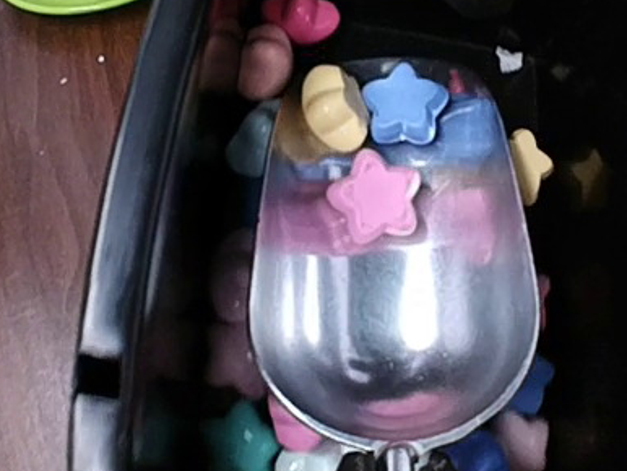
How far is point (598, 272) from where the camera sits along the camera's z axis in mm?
130

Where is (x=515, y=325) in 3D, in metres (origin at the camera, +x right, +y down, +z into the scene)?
(0.039, 0.018, 0.102)

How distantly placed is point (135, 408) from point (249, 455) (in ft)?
0.217

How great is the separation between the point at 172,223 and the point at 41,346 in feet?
0.504

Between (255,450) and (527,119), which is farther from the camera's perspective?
(527,119)

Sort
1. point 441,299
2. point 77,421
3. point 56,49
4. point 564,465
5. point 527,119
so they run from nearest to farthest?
point 77,421, point 441,299, point 564,465, point 527,119, point 56,49

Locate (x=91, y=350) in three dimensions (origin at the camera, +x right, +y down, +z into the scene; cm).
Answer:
(-3.3, 1.7, 7.7)

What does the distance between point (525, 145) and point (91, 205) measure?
179 mm

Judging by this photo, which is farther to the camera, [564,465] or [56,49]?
[56,49]

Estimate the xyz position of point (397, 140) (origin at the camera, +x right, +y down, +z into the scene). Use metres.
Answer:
(0.020, -0.023, 0.133)

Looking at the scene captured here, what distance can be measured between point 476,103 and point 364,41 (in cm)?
5.3

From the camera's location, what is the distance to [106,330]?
7.8cm

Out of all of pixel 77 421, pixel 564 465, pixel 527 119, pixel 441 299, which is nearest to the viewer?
pixel 77 421

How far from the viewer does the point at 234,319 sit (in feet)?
0.473

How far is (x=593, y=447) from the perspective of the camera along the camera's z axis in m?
0.122

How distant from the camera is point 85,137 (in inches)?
9.56

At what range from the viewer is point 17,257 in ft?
0.722

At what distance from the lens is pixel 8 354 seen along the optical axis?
20.4 centimetres

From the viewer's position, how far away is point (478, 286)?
0.363ft

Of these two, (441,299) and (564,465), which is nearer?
(441,299)

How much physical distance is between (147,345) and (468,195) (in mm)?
77

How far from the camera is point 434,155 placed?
129 millimetres
